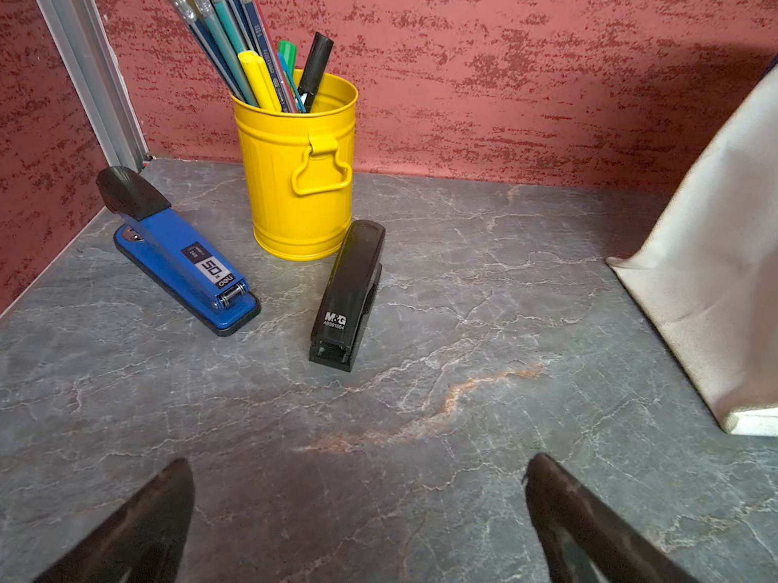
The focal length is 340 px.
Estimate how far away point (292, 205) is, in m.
0.253
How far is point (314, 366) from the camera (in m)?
0.223
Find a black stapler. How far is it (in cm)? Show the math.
Position in the image: (346, 295)
Endpoints: (326, 366), (373, 221)
Size in pixels = √((373 − 326)² + (366 − 221)²) = 152 px
True size ≈ 10.4 cm
Distance = focal length × true size / size in pixels = 340 × 10.4 / 152 = 23.3 cm
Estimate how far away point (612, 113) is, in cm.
38.5
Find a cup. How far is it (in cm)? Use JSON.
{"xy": [279, 192], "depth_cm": 24.9}
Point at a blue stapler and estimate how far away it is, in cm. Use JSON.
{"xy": [185, 255], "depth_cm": 22.5}
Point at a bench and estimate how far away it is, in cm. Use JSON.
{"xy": [455, 295], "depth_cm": 27.7}
